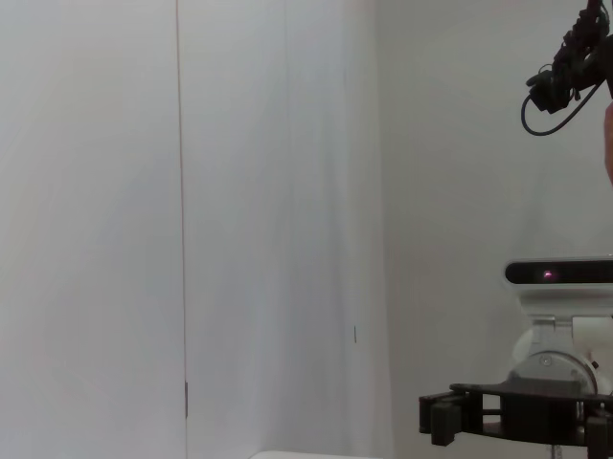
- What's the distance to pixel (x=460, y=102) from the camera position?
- Approximately 1.66 meters.
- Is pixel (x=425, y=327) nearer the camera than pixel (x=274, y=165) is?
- Nope
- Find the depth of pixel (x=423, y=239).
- 1.68 meters, roughly.
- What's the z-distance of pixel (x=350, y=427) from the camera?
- Roughly 1.34 meters from the viewpoint.
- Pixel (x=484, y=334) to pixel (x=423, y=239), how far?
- The distance is about 0.31 meters.
